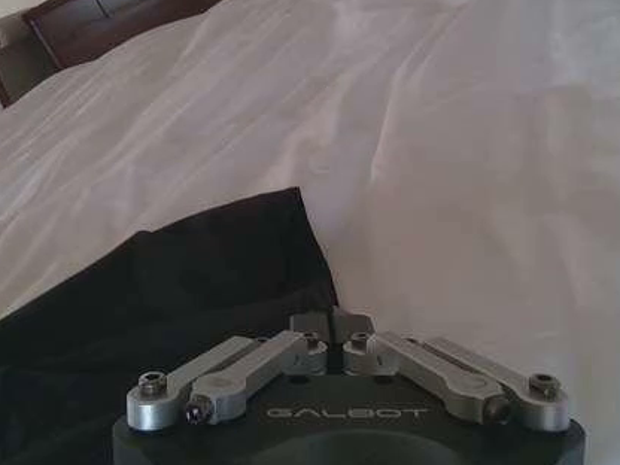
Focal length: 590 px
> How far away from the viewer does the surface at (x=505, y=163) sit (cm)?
32
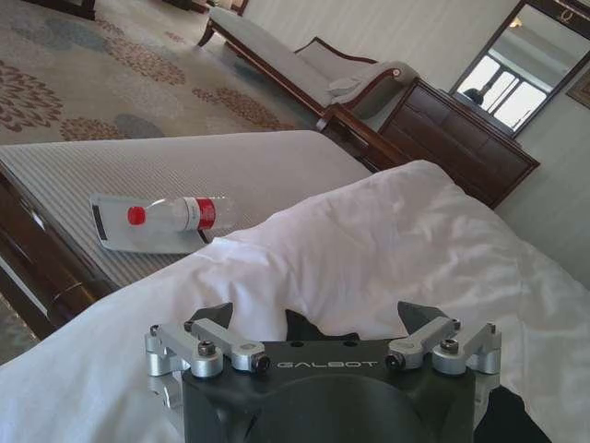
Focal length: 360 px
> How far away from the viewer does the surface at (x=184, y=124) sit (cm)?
207
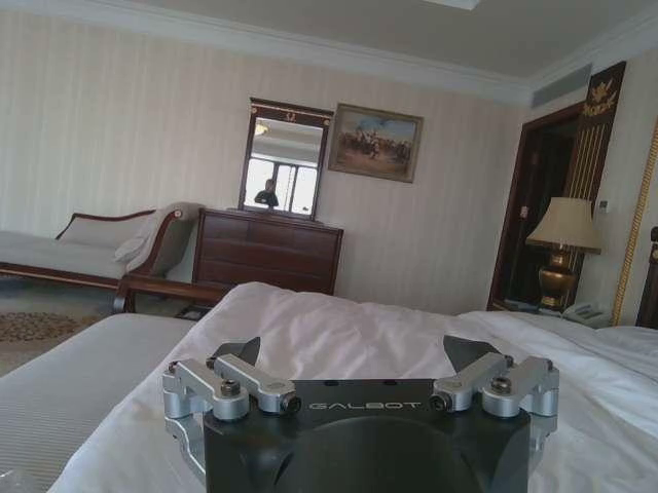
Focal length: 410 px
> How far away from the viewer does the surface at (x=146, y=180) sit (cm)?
357
